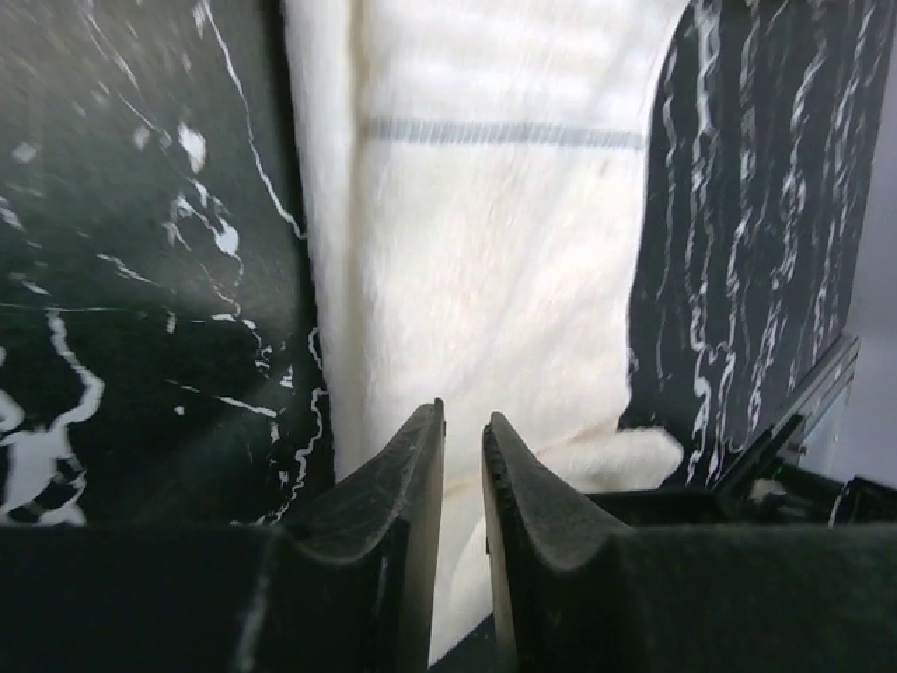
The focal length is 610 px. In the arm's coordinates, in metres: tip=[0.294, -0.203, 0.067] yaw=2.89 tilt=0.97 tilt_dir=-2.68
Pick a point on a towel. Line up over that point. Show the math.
Towel: pixel (473, 101)
Where the gripper would land: (365, 382)
Error right in the picture ≈ 0.040 m
Error up in the picture ≈ 0.077 m
Picture right, in the arm's axes = (cos(yaw), sin(yaw)) = (cos(2.89), sin(2.89)) = (-0.969, 0.249)
Picture up, in the arm's axes = (-sin(yaw), cos(yaw)) = (-0.249, -0.969)
Move = error right × picture right + error up × picture up = 0.040 × (-0.969, 0.249) + 0.077 × (-0.249, -0.969) = (-0.058, -0.065) m
Goal = tip + move = (0.294, -0.203) + (-0.058, -0.065) = (0.236, -0.268) m
Length of the move = √((-0.058)² + (-0.065)²) = 0.087 m
Lined up to begin with (within 0.02 m)? 0.087 ≥ 0.02, so no
